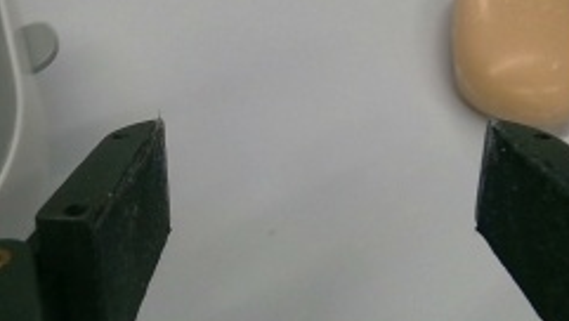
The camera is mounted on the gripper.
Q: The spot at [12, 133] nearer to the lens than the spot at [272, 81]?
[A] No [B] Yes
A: B
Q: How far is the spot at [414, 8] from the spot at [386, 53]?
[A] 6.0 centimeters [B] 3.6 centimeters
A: B
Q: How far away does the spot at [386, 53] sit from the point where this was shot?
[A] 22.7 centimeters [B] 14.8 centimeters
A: A
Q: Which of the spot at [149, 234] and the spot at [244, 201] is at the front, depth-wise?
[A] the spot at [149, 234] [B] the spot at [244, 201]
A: A
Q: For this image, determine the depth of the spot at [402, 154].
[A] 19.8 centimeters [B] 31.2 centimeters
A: A
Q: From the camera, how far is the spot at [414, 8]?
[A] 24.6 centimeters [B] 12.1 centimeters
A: A
